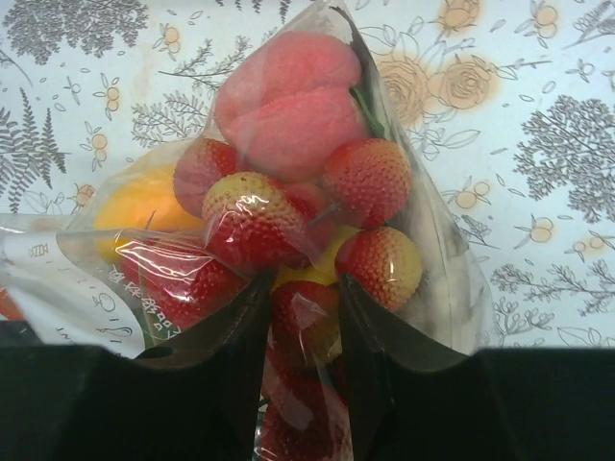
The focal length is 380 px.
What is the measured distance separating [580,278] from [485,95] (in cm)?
12.2

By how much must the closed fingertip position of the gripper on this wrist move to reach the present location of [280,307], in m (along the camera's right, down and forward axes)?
(-0.009, 0.008, -0.011)

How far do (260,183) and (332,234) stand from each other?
0.035m

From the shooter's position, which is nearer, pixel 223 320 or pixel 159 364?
pixel 159 364

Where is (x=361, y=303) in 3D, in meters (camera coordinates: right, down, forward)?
(0.016, 0.020, 0.109)

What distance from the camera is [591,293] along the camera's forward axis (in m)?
0.222

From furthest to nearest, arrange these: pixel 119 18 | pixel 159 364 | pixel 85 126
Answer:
pixel 85 126 → pixel 119 18 → pixel 159 364

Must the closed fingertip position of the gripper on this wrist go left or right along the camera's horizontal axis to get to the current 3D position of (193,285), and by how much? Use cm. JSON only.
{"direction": "left", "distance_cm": 4.0}

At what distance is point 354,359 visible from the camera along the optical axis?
0.308 ft

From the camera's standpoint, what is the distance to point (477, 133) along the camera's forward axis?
0.221m

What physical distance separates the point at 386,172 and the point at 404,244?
0.029m

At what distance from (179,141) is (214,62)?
0.190 ft

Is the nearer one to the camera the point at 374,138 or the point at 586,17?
the point at 374,138

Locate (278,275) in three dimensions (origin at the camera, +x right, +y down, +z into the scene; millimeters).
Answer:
(-11, 15, 144)

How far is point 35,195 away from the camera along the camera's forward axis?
11.80 inches

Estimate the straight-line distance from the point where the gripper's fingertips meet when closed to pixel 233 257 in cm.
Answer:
3.0

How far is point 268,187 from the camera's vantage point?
14.0cm

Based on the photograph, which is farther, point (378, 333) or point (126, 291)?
point (126, 291)

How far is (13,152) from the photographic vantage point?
0.974 ft

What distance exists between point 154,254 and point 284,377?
6.8 centimetres

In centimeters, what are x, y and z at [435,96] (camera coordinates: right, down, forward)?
(7.6, -8.2, 22.2)

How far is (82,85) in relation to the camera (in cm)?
27.3

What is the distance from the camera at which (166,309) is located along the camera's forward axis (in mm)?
143

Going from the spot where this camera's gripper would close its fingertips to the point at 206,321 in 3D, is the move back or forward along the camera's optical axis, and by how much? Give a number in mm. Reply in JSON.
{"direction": "back", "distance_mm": 55}

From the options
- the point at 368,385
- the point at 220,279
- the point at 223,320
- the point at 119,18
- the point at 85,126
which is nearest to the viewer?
the point at 368,385

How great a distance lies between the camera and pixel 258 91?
0.157 metres

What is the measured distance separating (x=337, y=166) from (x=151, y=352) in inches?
3.92
